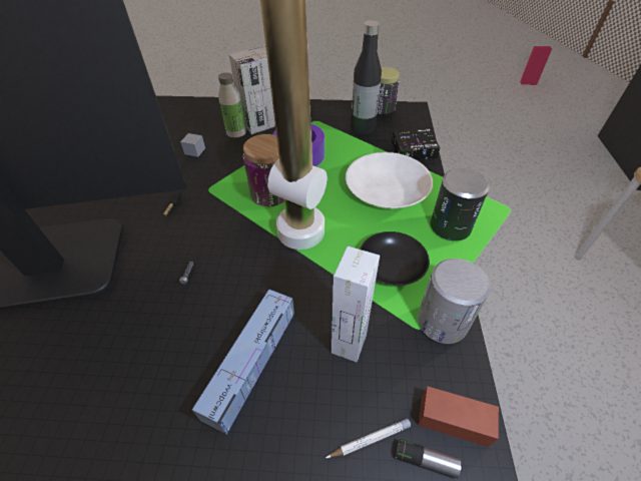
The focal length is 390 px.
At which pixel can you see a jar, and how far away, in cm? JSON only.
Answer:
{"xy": [259, 167], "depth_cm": 67.3}

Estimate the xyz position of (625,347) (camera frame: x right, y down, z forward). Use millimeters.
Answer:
(1089, 381, 1381)

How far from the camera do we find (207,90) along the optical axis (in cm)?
266.2

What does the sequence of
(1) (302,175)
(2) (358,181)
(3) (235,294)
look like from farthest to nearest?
(2) (358,181) → (3) (235,294) → (1) (302,175)

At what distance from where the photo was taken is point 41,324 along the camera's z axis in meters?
0.583

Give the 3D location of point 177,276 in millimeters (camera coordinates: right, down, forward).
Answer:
(-237, 59, 641)

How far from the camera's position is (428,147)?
827 millimetres

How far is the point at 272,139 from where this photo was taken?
0.696 m

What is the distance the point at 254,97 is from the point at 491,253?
126.2 cm

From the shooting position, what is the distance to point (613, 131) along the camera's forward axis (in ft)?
6.951

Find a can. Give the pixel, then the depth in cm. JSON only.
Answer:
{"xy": [453, 300], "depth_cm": 47.8}

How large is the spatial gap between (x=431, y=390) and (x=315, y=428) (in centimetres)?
15.1

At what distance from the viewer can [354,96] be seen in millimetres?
864

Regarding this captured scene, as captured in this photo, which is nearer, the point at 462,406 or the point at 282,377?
the point at 462,406

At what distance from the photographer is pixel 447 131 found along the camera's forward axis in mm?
2302

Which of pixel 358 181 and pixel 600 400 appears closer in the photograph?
pixel 358 181

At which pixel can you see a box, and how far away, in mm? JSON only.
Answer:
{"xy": [253, 88], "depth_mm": 844}

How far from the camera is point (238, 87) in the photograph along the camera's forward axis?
2.822 feet

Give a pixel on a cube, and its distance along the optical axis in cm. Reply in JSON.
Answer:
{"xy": [192, 144], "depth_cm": 83.7}

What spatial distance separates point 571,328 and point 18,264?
5.428 feet

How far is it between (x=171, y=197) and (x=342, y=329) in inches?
18.60
